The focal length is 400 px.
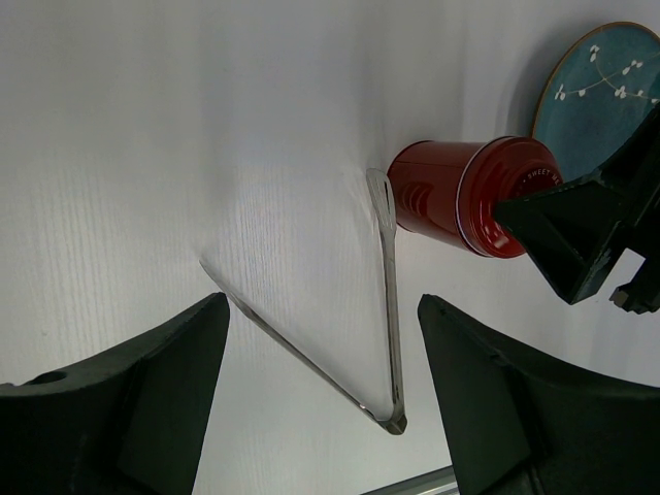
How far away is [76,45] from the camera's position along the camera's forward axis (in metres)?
0.258

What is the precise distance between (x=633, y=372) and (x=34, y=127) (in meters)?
0.763

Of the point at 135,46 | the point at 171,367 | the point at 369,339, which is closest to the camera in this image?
the point at 171,367

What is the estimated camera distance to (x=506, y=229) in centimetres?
25.1

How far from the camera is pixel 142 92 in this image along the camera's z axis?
0.909 ft

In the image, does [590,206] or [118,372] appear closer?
[118,372]

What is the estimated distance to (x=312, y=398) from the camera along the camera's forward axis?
1.275 ft

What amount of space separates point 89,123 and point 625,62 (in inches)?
19.71

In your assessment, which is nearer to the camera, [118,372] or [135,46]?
[118,372]

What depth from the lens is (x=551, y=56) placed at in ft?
1.296

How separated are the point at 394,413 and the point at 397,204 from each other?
22.5 centimetres

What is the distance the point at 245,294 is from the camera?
34.0 centimetres

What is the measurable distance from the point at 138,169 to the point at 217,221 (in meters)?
0.067

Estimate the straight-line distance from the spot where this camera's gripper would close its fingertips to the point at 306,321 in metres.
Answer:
0.223

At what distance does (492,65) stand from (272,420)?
392 mm

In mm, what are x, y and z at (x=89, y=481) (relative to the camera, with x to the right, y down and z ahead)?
(-41, 39, 67)

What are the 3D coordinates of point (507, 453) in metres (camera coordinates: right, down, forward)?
(0.035, 0.040, 0.080)

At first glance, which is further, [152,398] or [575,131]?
[575,131]

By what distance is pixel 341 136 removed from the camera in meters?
0.337

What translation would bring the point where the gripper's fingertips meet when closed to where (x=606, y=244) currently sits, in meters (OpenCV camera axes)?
(0.128, -0.022, 0.033)

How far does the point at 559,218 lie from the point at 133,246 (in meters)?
0.283

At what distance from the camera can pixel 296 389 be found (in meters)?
0.379

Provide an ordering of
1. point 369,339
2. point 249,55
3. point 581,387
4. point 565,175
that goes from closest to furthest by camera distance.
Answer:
1. point 581,387
2. point 249,55
3. point 369,339
4. point 565,175

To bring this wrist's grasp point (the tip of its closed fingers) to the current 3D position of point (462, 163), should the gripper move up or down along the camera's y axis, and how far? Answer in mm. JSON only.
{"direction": "up", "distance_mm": 81}

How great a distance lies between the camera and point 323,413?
1.304ft

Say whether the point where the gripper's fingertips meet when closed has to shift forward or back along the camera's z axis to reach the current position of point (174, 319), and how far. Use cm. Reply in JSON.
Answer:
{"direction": "back", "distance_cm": 3.3}

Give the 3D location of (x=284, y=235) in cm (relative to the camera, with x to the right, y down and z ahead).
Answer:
(-4.0, -1.3, 34.0)
